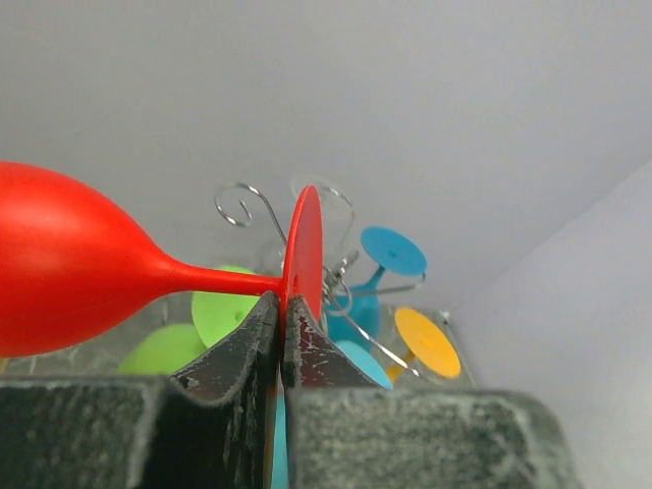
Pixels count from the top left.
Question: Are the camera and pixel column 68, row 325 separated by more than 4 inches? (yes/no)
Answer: Yes

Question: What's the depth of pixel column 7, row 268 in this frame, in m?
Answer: 0.142

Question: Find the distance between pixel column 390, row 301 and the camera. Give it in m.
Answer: 0.968

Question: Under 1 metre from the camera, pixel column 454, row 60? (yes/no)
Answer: Yes

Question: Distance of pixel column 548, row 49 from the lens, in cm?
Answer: 57.0

